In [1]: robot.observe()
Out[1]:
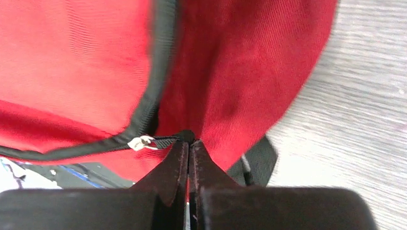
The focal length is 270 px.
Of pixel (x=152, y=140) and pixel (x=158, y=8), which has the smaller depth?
pixel (x=158, y=8)
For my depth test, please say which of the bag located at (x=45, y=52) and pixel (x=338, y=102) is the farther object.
pixel (x=338, y=102)
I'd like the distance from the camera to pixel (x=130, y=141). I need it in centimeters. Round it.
15
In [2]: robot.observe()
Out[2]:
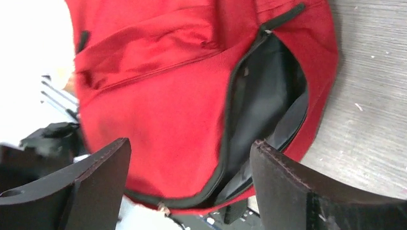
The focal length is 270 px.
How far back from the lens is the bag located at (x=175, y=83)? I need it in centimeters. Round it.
27
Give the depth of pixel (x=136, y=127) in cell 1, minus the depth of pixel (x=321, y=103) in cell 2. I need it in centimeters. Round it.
-12
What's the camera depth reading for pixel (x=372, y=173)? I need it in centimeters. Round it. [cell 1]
19
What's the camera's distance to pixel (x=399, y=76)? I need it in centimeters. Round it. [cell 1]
16
